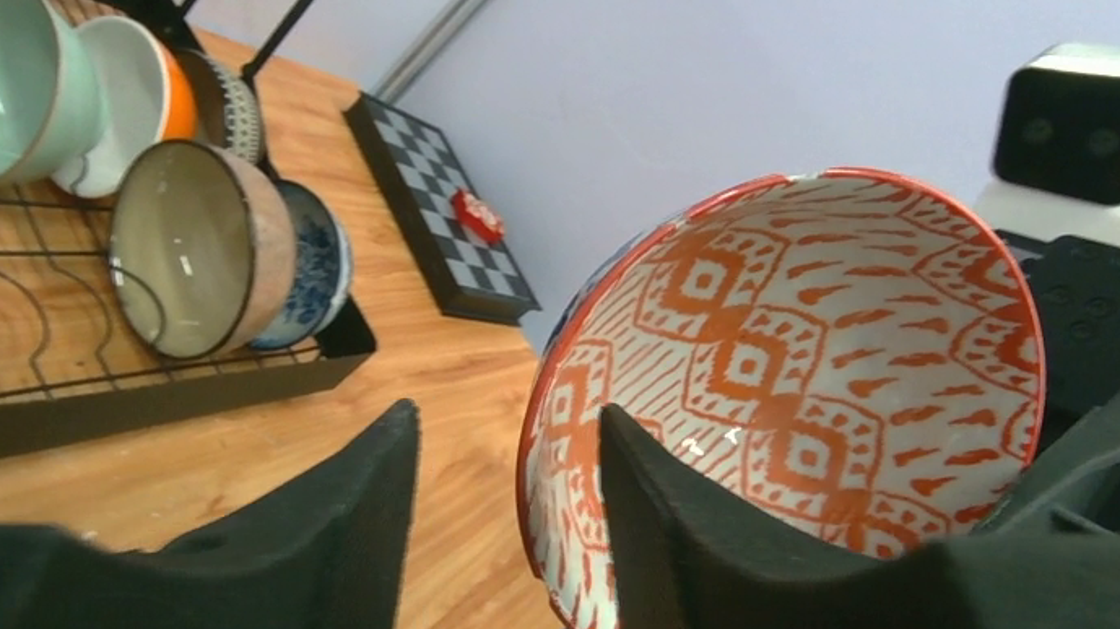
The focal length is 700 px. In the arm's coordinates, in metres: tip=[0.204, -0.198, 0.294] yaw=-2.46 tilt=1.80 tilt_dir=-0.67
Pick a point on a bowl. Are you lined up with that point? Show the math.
Bowl: at (805, 330)
Going straight down, the gripper lands at: (506, 416)
Gap right in the image ≈ 0.044 m
Gap up in the image ≈ 0.022 m
Image right, in the arm's axes = (cos(yaw), sin(yaw)) = (cos(-2.46), sin(-2.46)) = (-0.777, -0.630)
Image up, in the arm's axes = (-sin(yaw), cos(yaw)) = (0.630, -0.777)
Move = gap right × image right + gap up × image up = 0.044 × (-0.777, -0.630) + 0.022 × (0.630, -0.777) = (-0.020, -0.045) m
New position = tip + move = (0.204, -0.198) + (-0.020, -0.045) = (0.184, -0.243) m
Length of the move = √((-0.020)² + (-0.045)²) = 0.049 m
Lined up (within 0.02 m)? 0.049 ≥ 0.02, so no
